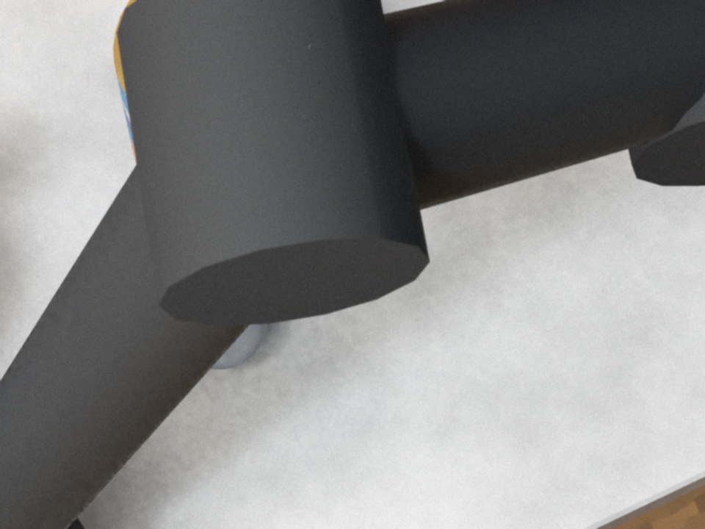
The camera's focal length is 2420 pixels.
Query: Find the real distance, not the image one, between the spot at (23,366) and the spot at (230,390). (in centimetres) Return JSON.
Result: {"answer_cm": 33.4}
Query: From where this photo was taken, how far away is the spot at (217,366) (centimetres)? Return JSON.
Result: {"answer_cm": 99.2}
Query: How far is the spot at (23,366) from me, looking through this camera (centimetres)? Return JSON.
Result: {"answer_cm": 68.2}
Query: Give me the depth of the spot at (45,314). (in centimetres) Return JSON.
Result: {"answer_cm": 66.4}
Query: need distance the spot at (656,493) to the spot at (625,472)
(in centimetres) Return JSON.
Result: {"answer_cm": 1.5}
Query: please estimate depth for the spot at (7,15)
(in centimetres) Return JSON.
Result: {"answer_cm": 105.9}
